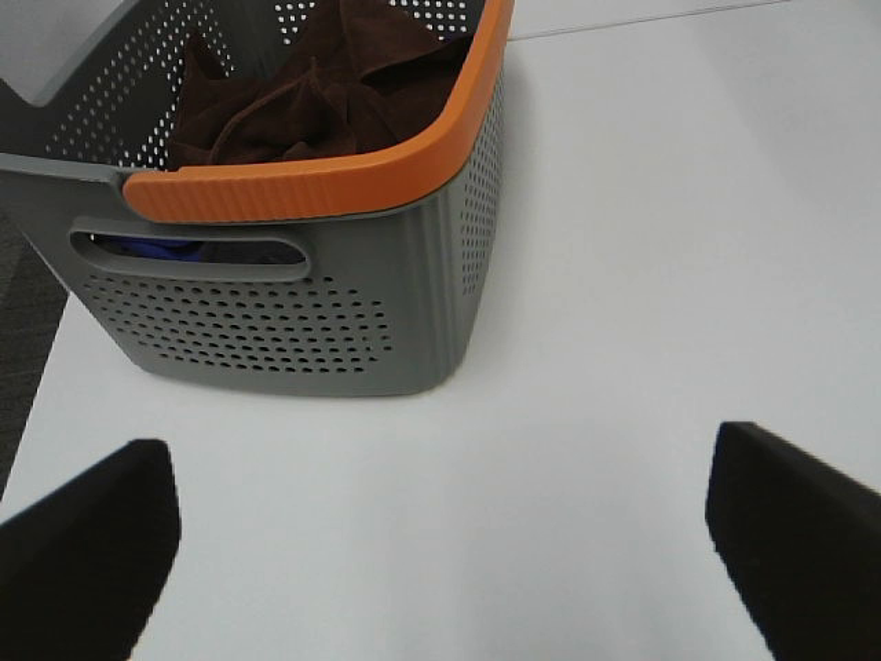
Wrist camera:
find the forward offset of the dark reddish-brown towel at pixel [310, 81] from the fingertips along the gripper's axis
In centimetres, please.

35.5 centimetres

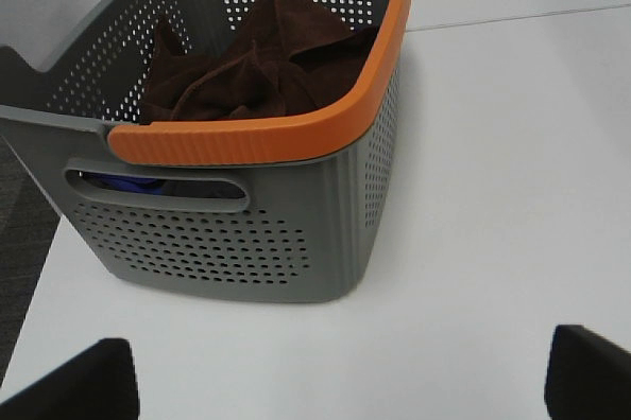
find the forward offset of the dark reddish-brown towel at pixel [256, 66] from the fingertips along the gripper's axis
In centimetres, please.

35.5 centimetres

